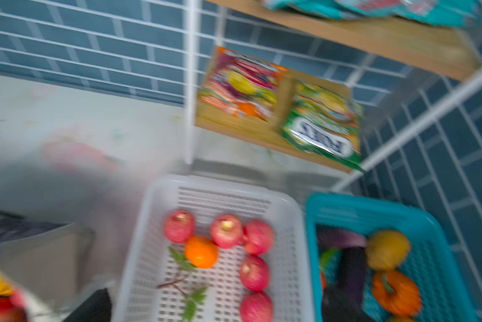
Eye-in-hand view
Q: Does the left half of the photo contain more or less of the white basket at (132, 274) than the right half?
A: more
Q: If I pad the canvas so the white basket at (132, 274) ends up centred, which side needs the extra padding, right or left?
A: left
